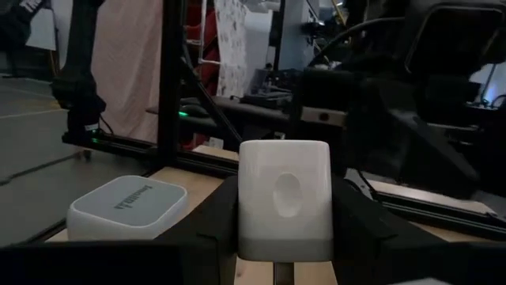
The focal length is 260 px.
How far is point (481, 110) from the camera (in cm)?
16.4
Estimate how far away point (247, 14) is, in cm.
271.9
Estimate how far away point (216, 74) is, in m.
2.181
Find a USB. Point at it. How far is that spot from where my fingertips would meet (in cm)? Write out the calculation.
Where the fingertips would meet: pixel (280, 185), depth ≈ 10.9 cm
USB: pixel (285, 197), depth ≈ 8.2 cm
Forward = object depth − fingertip depth = 8.2 − 10.9 = -2.7 cm
Right of the fingertips ≈ -0.1 cm
Down from the fingertips ≈ -0.1 cm
Distance = √(forward² + right² + down²) = √((-2.7)² + (-0.1)² + (-0.1)²) = 2.7 cm
